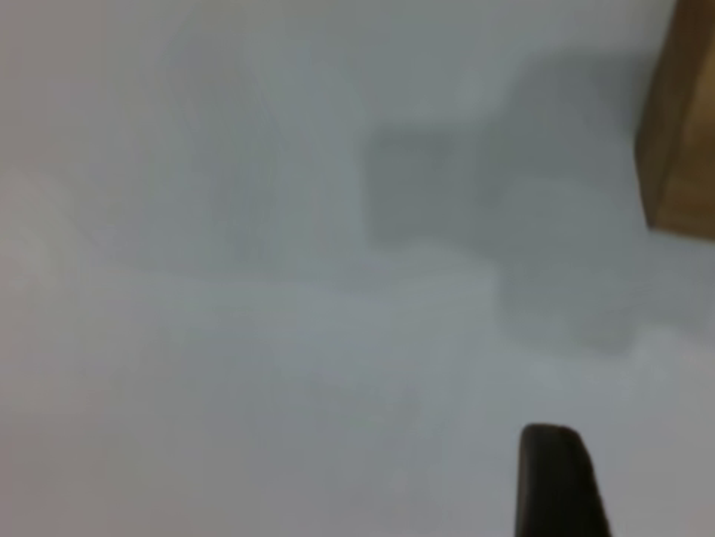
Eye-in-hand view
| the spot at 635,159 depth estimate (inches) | 6.3 |
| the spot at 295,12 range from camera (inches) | 6.6 |
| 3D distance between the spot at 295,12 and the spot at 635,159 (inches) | 2.7 |
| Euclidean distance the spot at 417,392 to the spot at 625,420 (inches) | 1.8 |
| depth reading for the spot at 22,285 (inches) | 8.3 |
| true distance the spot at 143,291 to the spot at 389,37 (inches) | 3.2 |
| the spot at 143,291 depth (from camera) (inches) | 8.1 |
